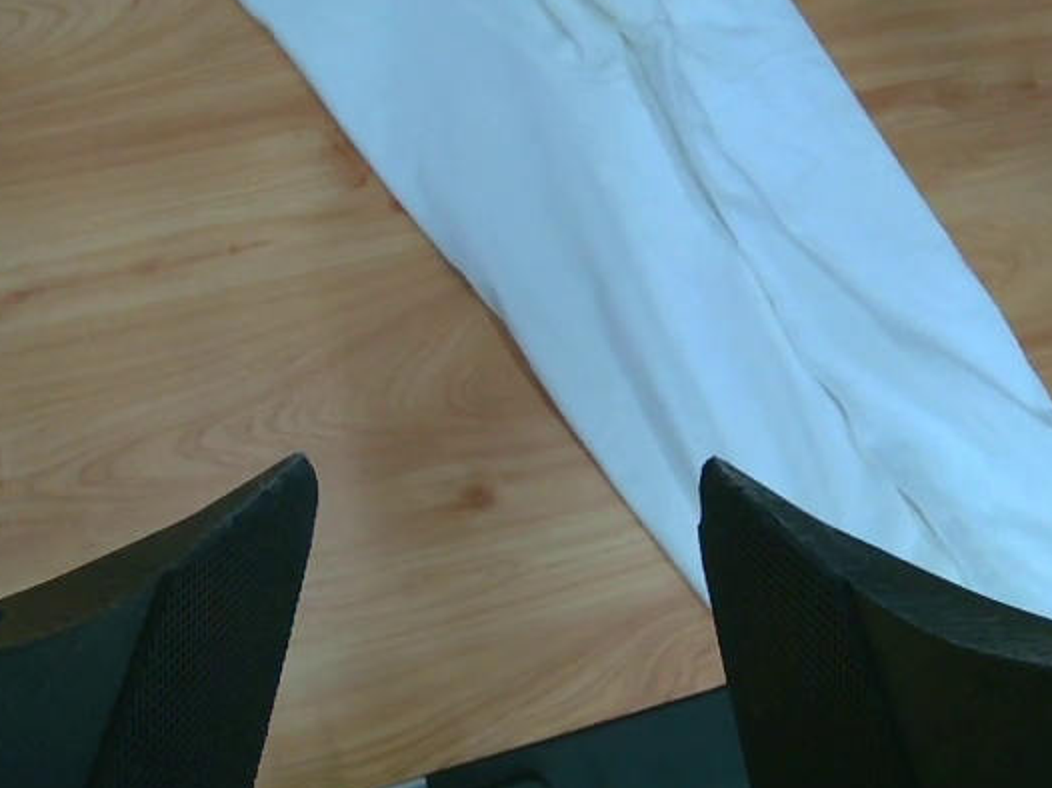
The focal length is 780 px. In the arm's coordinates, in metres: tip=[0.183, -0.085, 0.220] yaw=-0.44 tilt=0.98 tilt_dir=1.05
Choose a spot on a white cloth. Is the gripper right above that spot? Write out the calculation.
White cloth: pixel (575, 73)
Where the gripper would land: (450, 469)
Gap right in the picture ≈ 0.058 m
Gap up in the picture ≈ 0.194 m
Picture right, in the arm's axes = (cos(yaw), sin(yaw)) = (cos(-0.44), sin(-0.44)) = (0.905, -0.426)
Picture up, in the arm's axes = (-sin(yaw), cos(yaw)) = (0.426, 0.905)
Move = gap right * picture right + gap up * picture up = 0.058 * (0.905, -0.426) + 0.194 * (0.426, 0.905) = (0.135, 0.151) m
Target = tip + move = (0.183, -0.085) + (0.135, 0.151) = (0.318, 0.066) m
Length of the move = sqrt(0.135^2 + 0.151^2) = 0.203 m
Lined up (within 0.02 m)? 0.203 >= 0.02, so no
